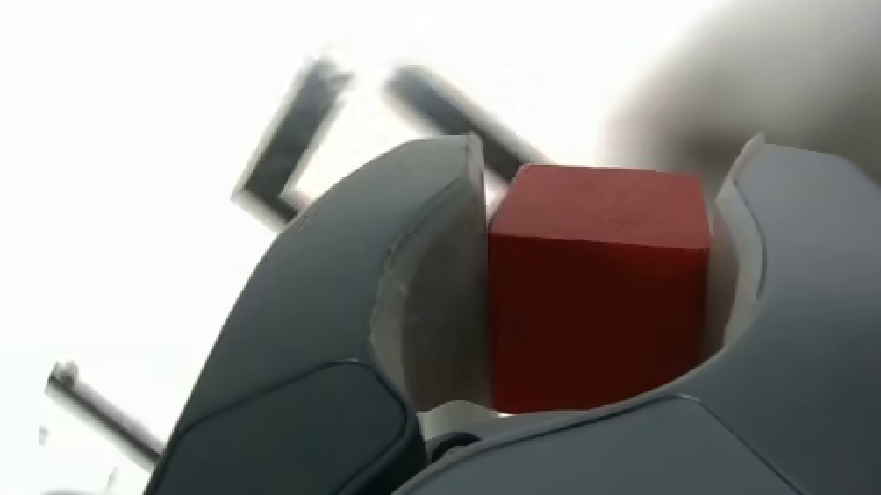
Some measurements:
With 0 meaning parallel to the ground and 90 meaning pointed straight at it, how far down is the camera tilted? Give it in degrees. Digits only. 58
